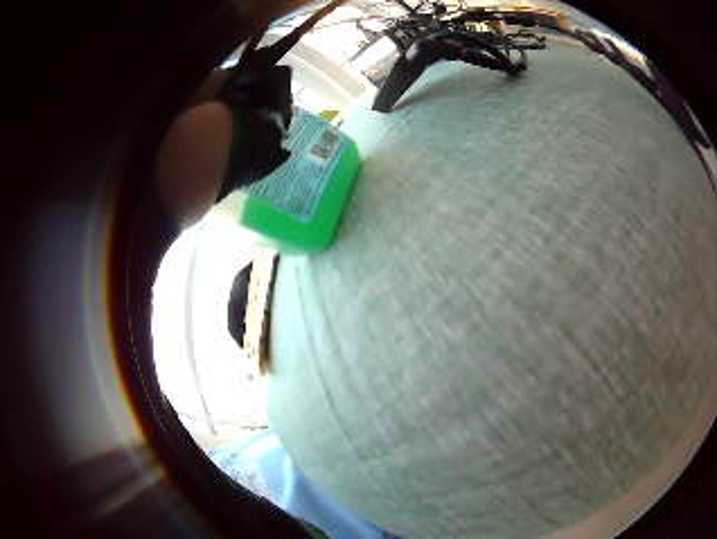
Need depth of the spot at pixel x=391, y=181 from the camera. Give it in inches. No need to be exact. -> 3 in
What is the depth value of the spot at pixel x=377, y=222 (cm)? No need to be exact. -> 8 cm
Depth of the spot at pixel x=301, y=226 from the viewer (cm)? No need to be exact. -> 9 cm
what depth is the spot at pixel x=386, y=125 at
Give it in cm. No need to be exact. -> 12 cm
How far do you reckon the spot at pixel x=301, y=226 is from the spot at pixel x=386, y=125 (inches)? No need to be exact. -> 4 in
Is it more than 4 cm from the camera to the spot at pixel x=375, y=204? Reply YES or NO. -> YES
